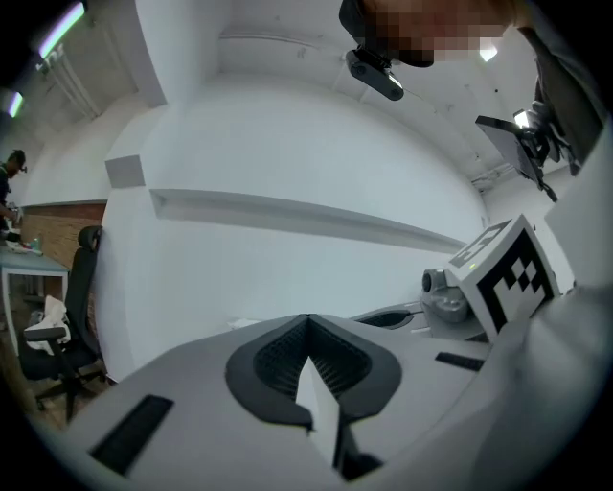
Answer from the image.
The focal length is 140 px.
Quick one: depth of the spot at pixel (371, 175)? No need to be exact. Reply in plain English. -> It's 108cm away.
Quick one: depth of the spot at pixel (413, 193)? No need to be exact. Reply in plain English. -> It's 121cm away.
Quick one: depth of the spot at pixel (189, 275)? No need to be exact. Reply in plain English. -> It's 77cm away.
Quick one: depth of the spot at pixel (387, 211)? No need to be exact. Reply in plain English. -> It's 106cm away.
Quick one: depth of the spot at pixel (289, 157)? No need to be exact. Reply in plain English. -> It's 90cm away.
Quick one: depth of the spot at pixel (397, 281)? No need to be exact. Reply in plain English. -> It's 116cm away.
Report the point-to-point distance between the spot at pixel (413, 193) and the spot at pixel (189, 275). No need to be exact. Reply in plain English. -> Roughly 201cm.
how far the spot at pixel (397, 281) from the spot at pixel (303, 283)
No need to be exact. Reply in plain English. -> It's about 87cm.
